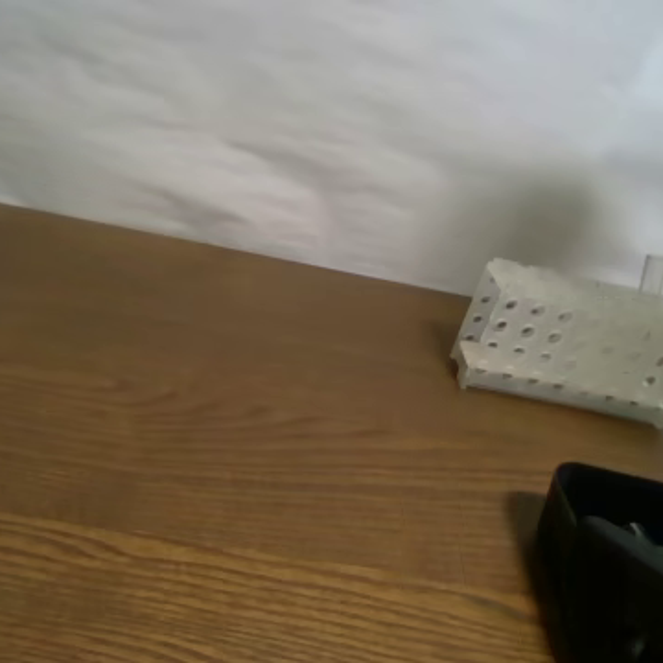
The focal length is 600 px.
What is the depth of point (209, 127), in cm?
57.6
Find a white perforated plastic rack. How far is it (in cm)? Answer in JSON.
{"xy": [586, 343], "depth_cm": 46.0}
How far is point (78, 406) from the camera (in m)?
0.379
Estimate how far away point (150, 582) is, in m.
0.282
